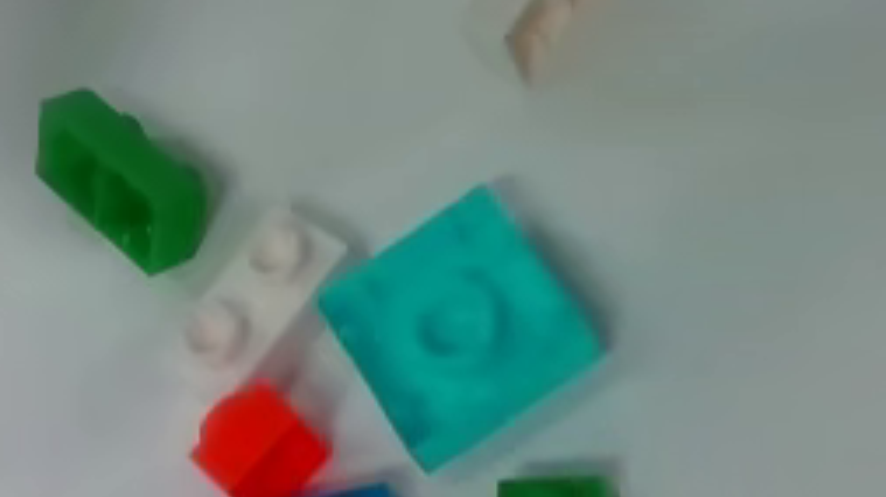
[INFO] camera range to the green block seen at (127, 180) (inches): 13
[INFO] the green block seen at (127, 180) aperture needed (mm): 18
